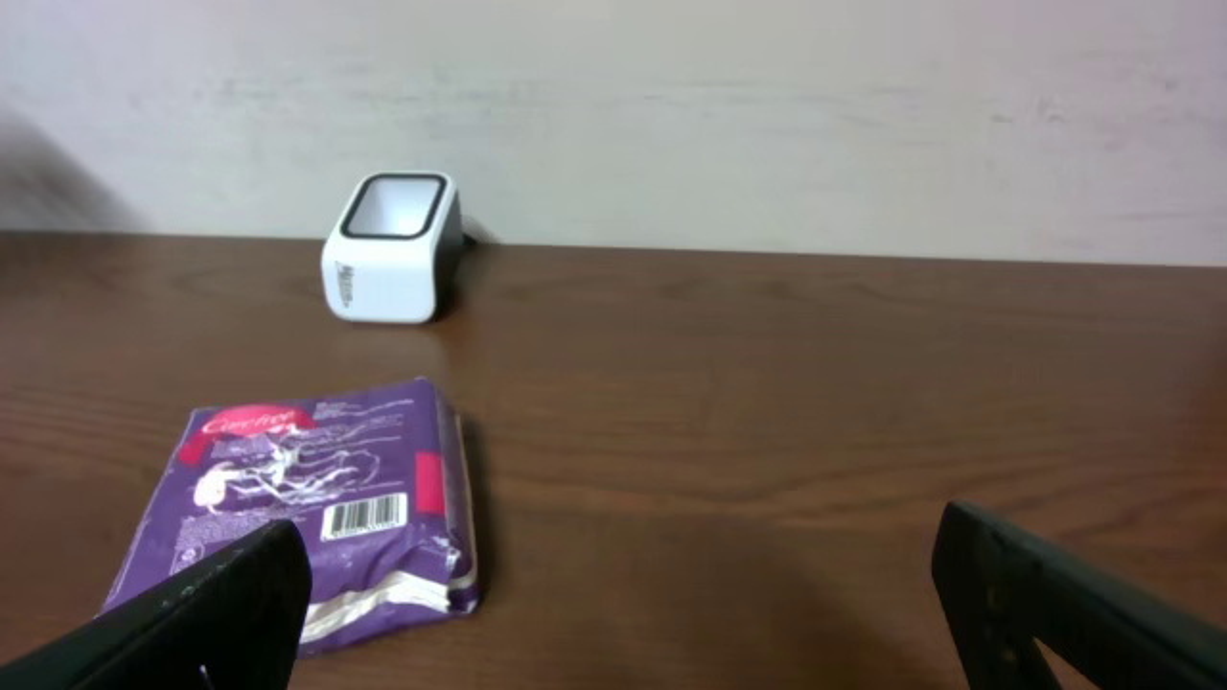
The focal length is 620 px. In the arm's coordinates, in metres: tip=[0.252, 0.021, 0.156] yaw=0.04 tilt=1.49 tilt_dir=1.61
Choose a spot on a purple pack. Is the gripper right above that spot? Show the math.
Purple pack: pixel (342, 462)
Spot straight below the gripper: below the image
Error right in the image ≈ -0.116 m
Error up in the image ≈ 0.142 m
Image right, in the arm's axes = (cos(yaw), sin(yaw)) = (cos(0.04), sin(0.04)) = (0.999, 0.040)
Image up, in the arm's axes = (-sin(yaw), cos(yaw)) = (-0.040, 0.999)
Move = error right · image right + error up · image up = -0.116 · (0.999, 0.040) + 0.142 · (-0.040, 0.999) = (-0.122, 0.137) m
New position = tip + move = (0.252, 0.021) + (-0.122, 0.137) = (0.130, 0.158) m
Distance to move = √((-0.122)² + 0.137²) = 0.183 m
Lined up (within 0.02 m)? 0.183 ≥ 0.02, so no
